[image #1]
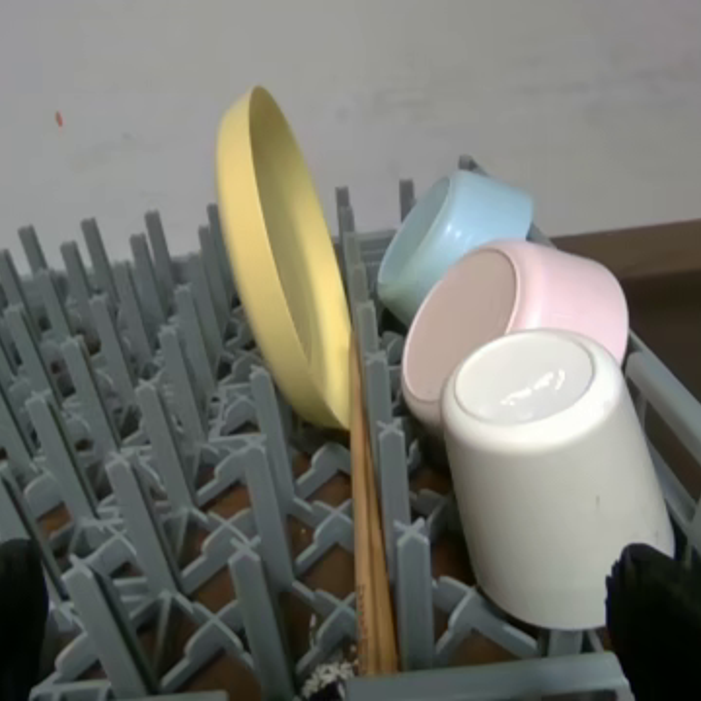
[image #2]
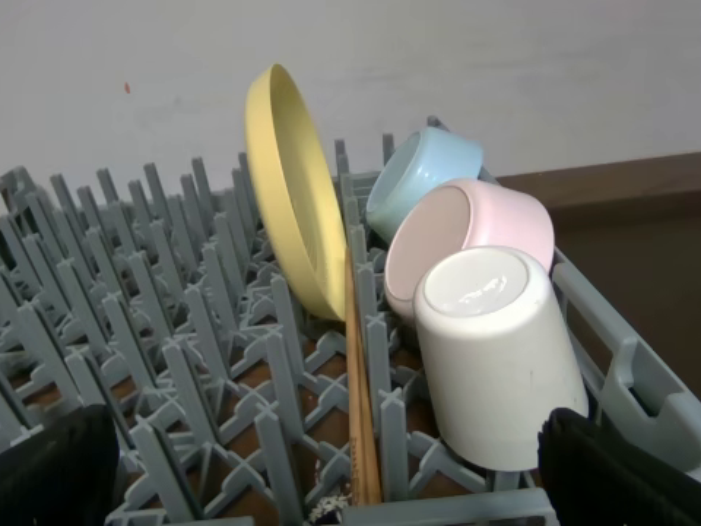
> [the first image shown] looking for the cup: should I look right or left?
right
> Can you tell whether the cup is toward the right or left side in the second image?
right
